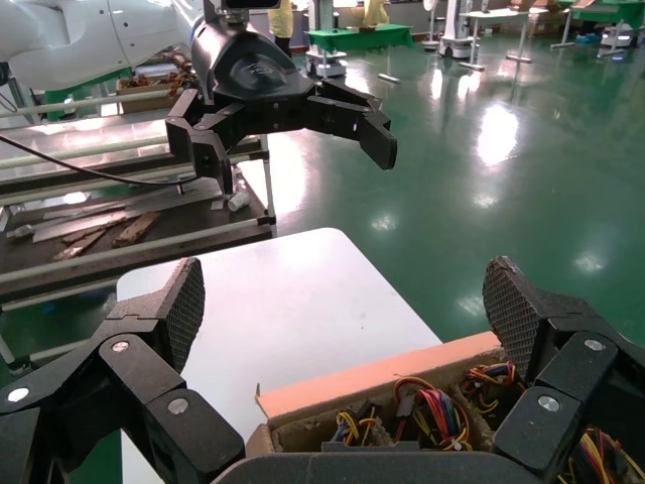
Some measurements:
[request] What's the distance to the surface at (526, 220) from the camera position, in feet?
[reply] 8.1 feet
[request] At what distance from the camera does the surface at (395, 389) appear, in feet?
[reply] 1.4 feet
[request] Let me know the depth of the surface at (552, 274). Measure in feet.
[reply] 6.8 feet
[request] Would you say the surface at (506, 384) sits under 3.2 feet away from the camera? Reply YES or NO.
[reply] YES
[request] What distance is there between the surface at (71, 274) and the surface at (395, 389), in feet?
[reply] 4.7 feet
[request] The surface at (526, 207) and the surface at (456, 403): which is further from the camera?
[reply] the surface at (526, 207)
